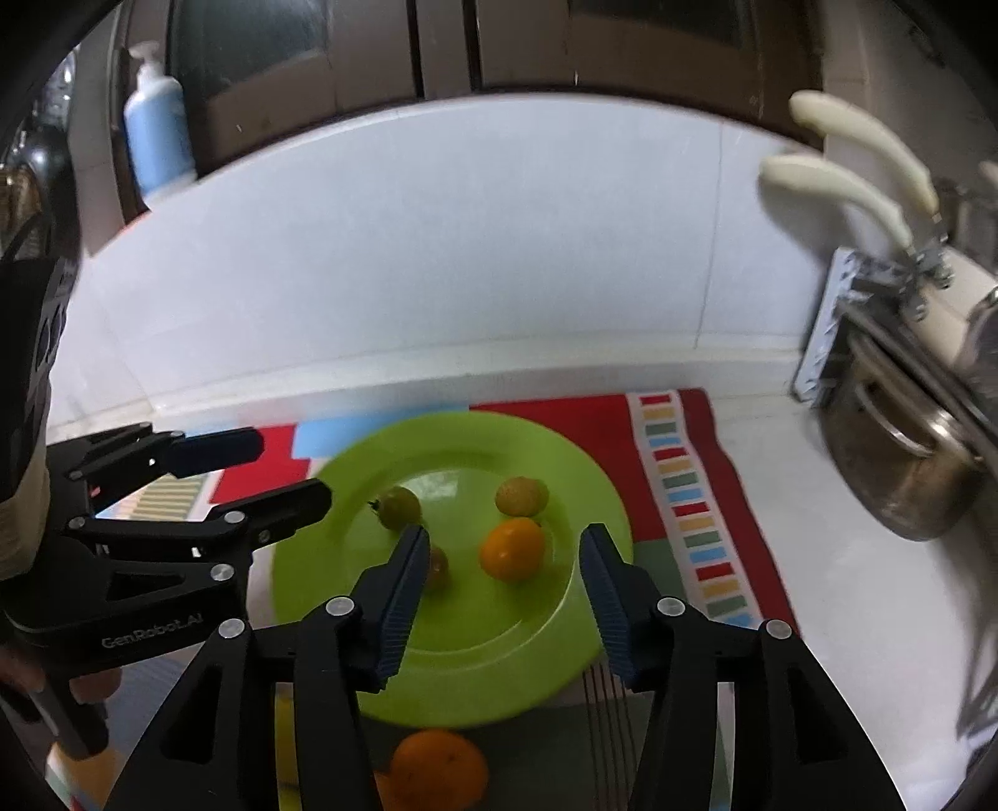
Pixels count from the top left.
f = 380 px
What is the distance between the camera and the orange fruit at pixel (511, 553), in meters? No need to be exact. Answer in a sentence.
The distance between the lens and the orange fruit at pixel (511, 553) is 0.19 meters.
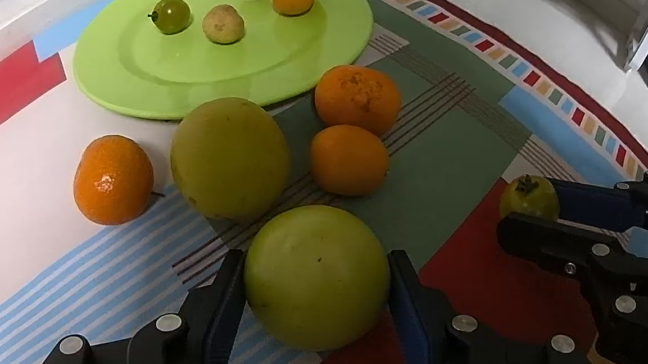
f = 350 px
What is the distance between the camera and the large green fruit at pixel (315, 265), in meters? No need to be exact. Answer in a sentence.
The distance between the lens and the large green fruit at pixel (315, 265) is 0.09 meters.
